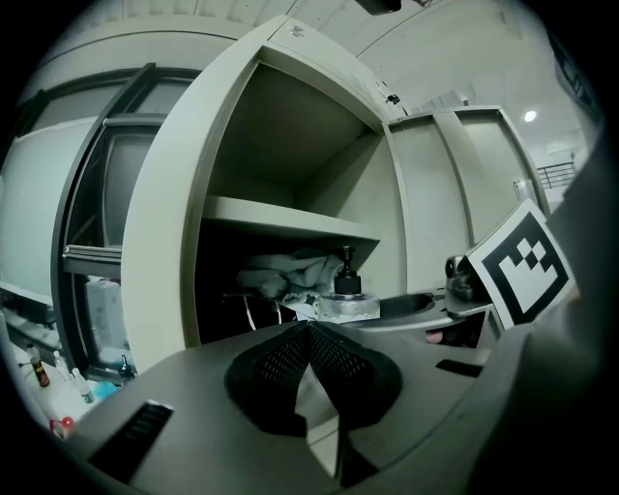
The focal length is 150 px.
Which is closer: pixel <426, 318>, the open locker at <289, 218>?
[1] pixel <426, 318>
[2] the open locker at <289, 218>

1

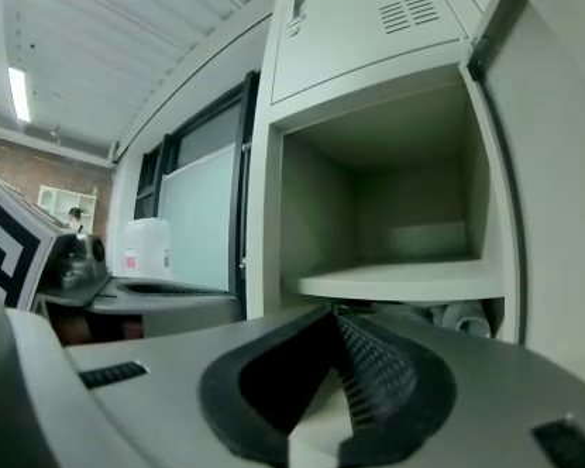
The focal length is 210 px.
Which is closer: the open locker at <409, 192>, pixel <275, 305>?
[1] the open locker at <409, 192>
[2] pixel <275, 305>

2

